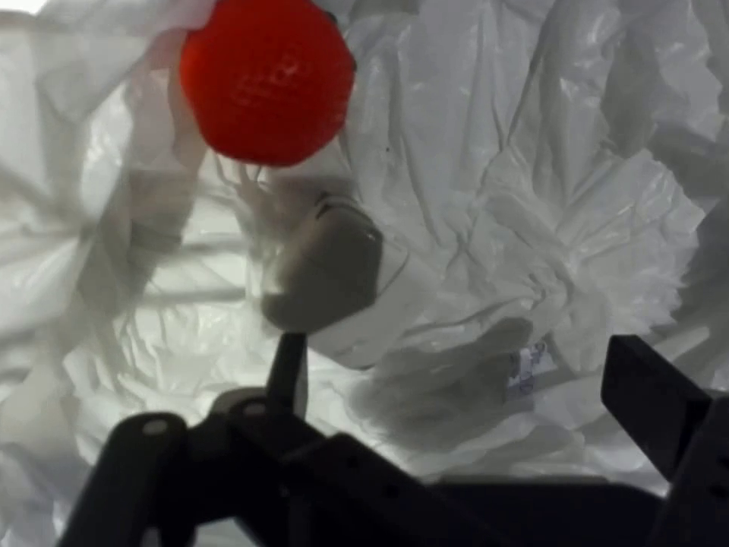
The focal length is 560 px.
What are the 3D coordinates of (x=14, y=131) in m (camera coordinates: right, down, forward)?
(-0.069, -0.028, 0.109)

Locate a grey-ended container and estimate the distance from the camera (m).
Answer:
(336, 276), 0.164 m

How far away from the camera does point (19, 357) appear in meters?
0.127

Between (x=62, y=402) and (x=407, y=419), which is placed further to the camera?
(x=407, y=419)

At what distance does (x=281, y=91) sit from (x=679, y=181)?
0.463ft

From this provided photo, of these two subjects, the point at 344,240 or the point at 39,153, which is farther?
the point at 344,240

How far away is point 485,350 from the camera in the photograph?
0.208m

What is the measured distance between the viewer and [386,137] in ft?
0.562

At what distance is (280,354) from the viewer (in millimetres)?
140

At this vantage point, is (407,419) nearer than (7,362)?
No

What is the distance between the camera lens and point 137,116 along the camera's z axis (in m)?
0.131

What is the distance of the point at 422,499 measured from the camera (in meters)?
0.082

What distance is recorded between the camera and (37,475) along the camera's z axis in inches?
5.76

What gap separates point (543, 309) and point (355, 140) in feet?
0.303

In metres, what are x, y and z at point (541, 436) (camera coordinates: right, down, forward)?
(0.068, 0.063, 0.216)

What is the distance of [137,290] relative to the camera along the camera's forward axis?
0.182m

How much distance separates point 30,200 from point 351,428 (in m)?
0.144

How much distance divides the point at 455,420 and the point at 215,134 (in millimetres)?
145
